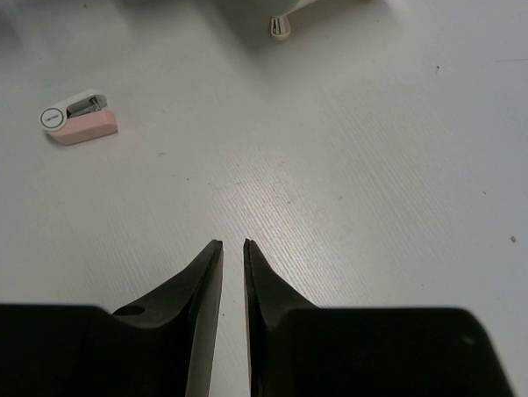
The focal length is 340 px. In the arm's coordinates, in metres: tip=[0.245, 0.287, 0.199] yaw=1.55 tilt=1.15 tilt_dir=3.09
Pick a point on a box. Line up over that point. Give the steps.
Box: at (280, 27)
Going straight down, the gripper lands at: (228, 278)
Error right in the picture ≈ 0.052 m
Error up in the picture ≈ 0.275 m
Picture right, in the arm's axes = (cos(yaw), sin(yaw)) = (cos(1.55), sin(1.55)) = (0.021, 1.000)
Picture up, in the arm's axes = (-sin(yaw), cos(yaw)) = (-1.000, 0.021)
Move = error right · picture right + error up · picture up = 0.052 · (0.021, 1.000) + 0.275 · (-1.000, 0.021) = (-0.274, 0.058) m
Goal = tip + move = (0.245, 0.287) + (-0.274, 0.058) = (-0.029, 0.345) m
Length of the move = √((-0.274)² + 0.058²) = 0.280 m
Lined up already (within 0.02 m)? 0.280 ≥ 0.02, so no
